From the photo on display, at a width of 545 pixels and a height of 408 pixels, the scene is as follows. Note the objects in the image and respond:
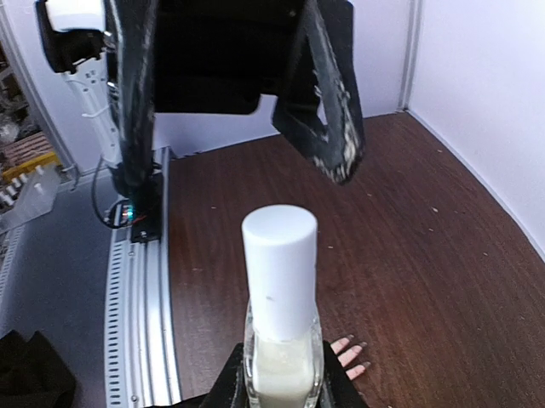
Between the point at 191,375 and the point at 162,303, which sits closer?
the point at 191,375

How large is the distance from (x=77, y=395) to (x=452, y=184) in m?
0.840

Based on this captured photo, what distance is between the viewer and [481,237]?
465 millimetres

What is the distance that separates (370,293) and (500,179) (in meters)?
0.434

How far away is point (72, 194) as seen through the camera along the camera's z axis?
2.114 ft

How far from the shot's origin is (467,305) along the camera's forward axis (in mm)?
382

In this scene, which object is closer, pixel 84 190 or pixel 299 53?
pixel 299 53

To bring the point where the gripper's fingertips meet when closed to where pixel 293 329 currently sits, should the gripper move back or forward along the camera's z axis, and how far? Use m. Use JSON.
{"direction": "back", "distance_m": 0.026}

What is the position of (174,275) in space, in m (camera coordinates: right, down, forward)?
(-0.179, 0.129, 0.474)

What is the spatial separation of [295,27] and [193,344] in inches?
16.70

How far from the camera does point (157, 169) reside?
679 millimetres

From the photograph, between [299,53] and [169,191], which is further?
[169,191]

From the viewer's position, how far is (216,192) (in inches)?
23.86

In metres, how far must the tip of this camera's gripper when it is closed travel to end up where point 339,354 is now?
0.317

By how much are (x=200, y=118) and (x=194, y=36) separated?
0.626 metres

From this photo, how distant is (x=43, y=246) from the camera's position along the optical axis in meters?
0.530

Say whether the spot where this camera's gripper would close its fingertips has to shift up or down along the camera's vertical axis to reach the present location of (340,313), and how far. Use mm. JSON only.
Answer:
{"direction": "down", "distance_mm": 113}

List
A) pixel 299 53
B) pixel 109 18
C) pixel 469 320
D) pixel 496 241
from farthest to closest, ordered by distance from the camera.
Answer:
1. pixel 496 241
2. pixel 469 320
3. pixel 299 53
4. pixel 109 18

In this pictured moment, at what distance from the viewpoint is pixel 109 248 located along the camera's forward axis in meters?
0.517

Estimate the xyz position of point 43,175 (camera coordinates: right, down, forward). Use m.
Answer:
(-0.650, -0.075, 0.624)

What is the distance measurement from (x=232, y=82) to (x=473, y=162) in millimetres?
710

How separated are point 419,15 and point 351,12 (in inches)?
30.02

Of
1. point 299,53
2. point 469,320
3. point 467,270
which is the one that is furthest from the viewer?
point 467,270

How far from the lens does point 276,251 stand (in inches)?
2.21

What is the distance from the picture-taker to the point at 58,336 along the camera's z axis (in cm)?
38.4

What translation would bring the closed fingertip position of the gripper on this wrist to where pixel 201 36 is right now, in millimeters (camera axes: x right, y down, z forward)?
(-32, -122, 10)

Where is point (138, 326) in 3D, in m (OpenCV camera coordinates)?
(-0.225, 0.204, 0.405)
